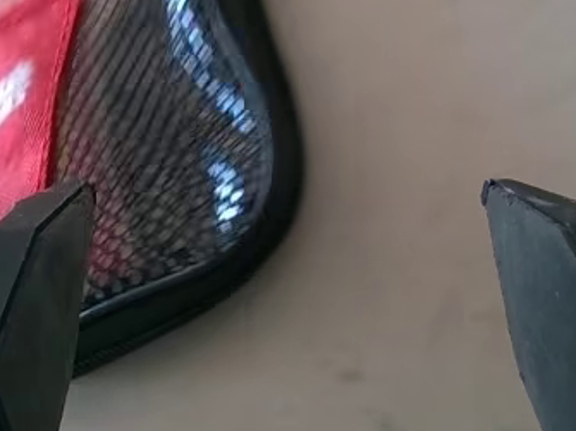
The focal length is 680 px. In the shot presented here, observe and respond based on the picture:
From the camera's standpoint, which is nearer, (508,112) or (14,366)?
(14,366)

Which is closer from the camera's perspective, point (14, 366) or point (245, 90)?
point (14, 366)

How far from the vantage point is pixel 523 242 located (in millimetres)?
109

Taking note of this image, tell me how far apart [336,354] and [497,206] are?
0.191 feet

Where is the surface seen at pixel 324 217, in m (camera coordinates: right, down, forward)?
(0.009, 0.000, 0.175)

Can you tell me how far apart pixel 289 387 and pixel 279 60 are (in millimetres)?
91

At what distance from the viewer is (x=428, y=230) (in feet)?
0.53

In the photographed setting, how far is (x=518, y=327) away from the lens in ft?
0.36

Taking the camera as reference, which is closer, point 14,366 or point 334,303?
point 14,366

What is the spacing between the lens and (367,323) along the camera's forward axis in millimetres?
160

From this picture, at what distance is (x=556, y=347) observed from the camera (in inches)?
3.84

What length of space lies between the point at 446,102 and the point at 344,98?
0.03 meters

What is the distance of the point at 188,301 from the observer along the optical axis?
0.17m

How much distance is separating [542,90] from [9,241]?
127 mm

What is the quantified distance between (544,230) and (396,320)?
0.197ft

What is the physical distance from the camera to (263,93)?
0.586 feet

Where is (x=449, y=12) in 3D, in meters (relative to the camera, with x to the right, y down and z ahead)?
(0.044, -0.055, 0.183)

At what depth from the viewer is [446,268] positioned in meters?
0.16

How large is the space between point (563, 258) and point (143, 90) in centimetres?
13.2

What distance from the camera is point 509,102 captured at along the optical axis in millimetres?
165

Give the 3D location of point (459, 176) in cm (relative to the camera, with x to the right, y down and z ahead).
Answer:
(4.0, -1.0, 16.4)
